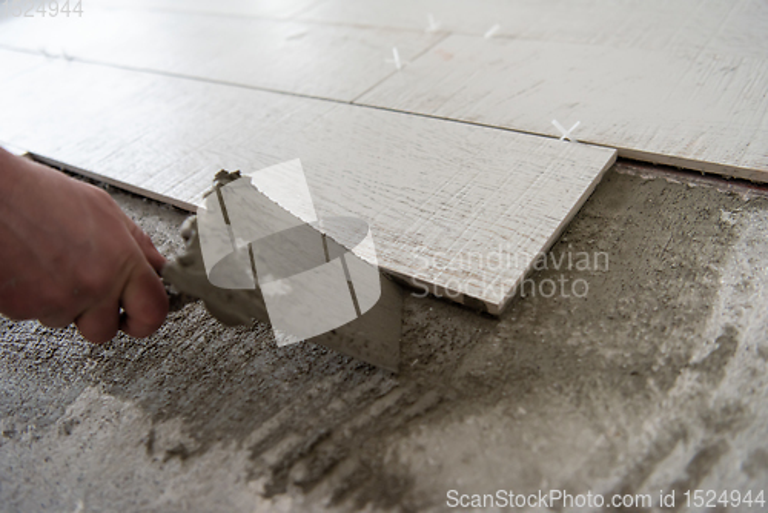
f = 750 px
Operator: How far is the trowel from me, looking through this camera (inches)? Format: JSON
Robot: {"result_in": 20.8}
